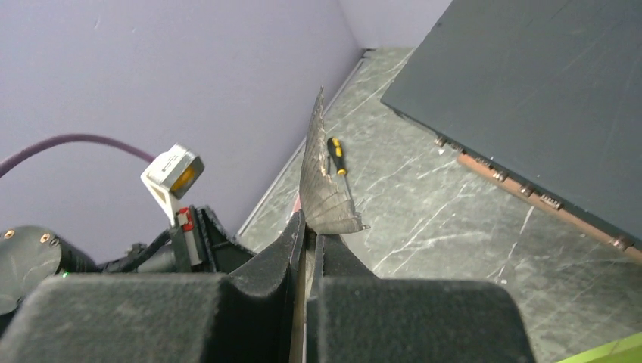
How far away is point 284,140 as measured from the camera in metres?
0.853

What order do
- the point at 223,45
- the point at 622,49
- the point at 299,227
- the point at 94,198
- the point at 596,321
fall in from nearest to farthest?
the point at 299,227 < the point at 622,49 < the point at 596,321 < the point at 94,198 < the point at 223,45

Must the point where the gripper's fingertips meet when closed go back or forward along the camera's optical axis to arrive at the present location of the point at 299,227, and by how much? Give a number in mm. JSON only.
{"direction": "back", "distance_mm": 25}

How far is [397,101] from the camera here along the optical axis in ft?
1.136

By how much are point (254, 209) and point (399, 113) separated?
55.2cm

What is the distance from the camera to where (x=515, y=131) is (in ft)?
0.871

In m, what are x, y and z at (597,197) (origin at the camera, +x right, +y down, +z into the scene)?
(0.184, 0.012, 0.220)

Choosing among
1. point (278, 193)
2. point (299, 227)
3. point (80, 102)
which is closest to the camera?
point (299, 227)

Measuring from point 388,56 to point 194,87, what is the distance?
0.490 m

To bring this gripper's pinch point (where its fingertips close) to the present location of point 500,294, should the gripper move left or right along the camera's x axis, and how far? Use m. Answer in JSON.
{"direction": "right", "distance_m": 0.024}

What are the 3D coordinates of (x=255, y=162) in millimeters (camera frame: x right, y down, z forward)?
(-176, -44, 811)

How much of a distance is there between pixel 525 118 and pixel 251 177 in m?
0.655

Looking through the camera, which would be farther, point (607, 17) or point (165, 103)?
point (165, 103)

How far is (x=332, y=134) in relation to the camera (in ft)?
2.622

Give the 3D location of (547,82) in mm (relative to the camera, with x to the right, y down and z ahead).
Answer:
(178, -79, 262)

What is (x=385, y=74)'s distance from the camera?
821 mm

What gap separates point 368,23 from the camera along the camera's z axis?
0.849 meters

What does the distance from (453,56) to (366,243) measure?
1.216 ft

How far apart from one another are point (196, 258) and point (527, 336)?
27.1 cm

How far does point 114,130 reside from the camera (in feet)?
1.913

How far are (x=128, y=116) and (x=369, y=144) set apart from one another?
1.557ft

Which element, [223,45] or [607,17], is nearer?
[607,17]

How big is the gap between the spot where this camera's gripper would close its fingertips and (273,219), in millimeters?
614

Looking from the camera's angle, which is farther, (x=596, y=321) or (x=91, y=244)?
(x=91, y=244)

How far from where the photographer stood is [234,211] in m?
0.809

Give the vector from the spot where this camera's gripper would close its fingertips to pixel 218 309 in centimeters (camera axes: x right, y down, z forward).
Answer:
(-0.5, -0.5, -11.6)

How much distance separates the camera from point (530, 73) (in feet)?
0.894
